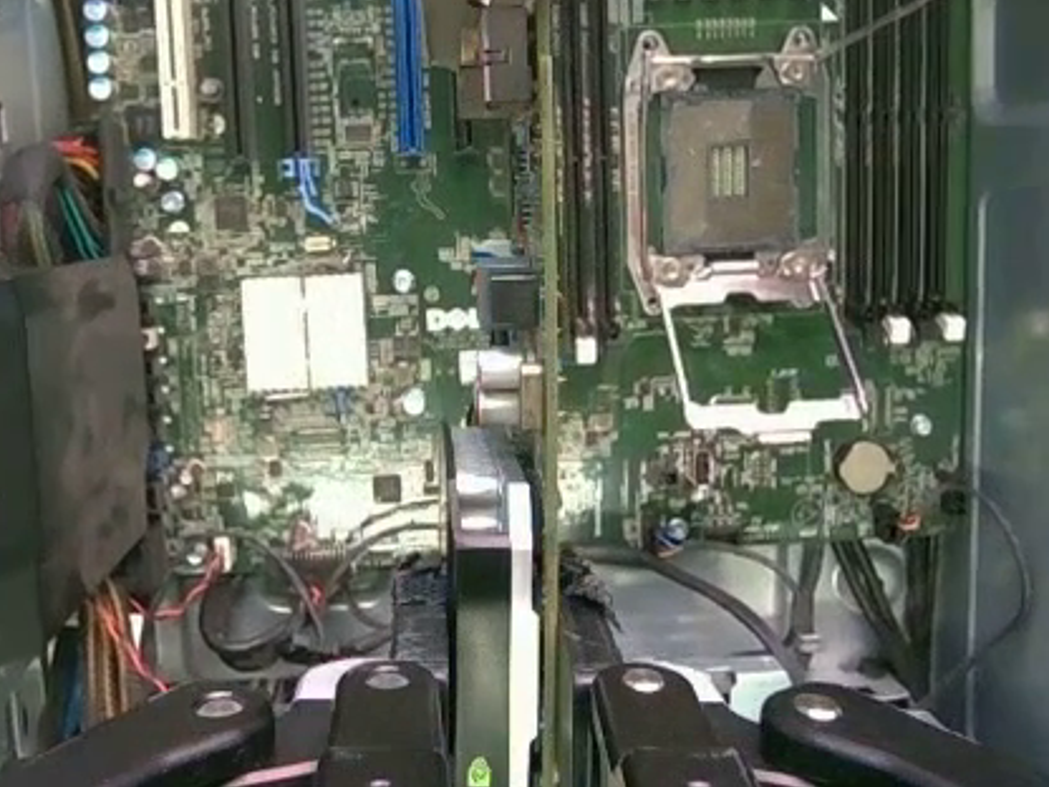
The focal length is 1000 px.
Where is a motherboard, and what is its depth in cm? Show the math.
Position in the image: (750, 46)
Opposite edges: (104, 146), (964, 120)
Apparent size = sqrt((964 - 104)**2 + (146 - 120)**2) = 860 px
Real size ~ 31.1 cm
Distance = focal length * real size / apparent size = 1000 * 31.1 / 860 = 36.2 cm
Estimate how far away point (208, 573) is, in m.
0.361
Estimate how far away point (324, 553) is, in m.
0.376
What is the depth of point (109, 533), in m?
0.311
